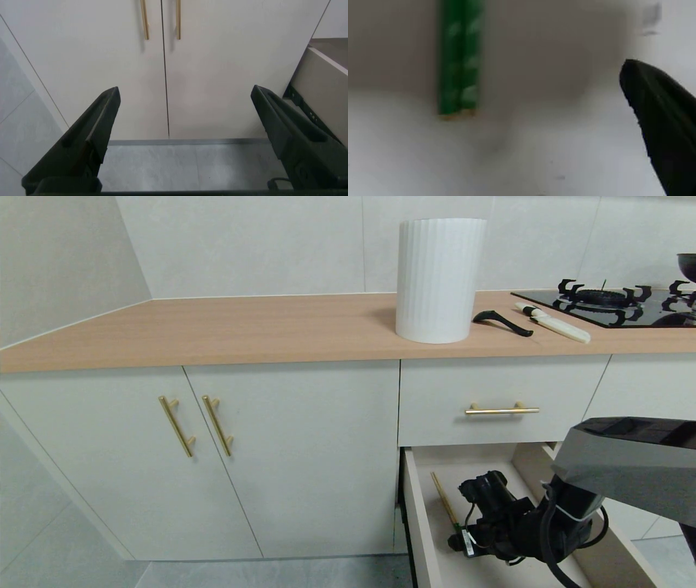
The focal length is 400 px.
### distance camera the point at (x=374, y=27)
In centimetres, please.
Depth: 13.5 centimeters.

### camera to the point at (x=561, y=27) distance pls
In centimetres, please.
Looks like 14.9 centimeters.

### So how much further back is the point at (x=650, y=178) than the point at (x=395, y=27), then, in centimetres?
The point at (x=650, y=178) is 3.2 centimeters farther back.

